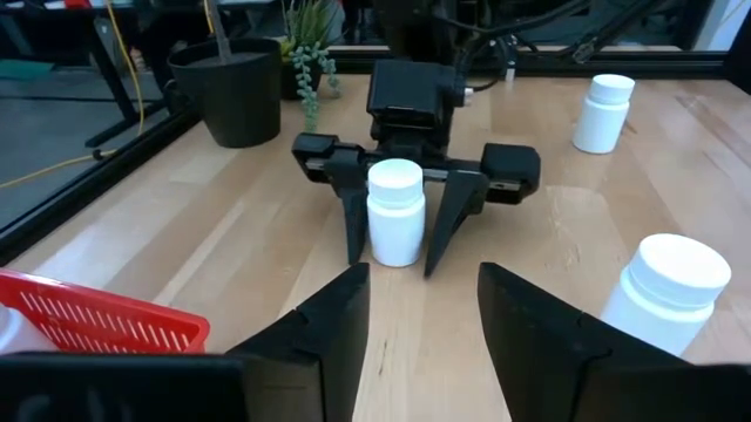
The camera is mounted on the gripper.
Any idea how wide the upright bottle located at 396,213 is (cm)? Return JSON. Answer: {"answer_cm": 4}
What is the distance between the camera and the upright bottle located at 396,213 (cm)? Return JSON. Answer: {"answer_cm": 25}
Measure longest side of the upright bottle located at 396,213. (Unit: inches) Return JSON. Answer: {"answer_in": 3}
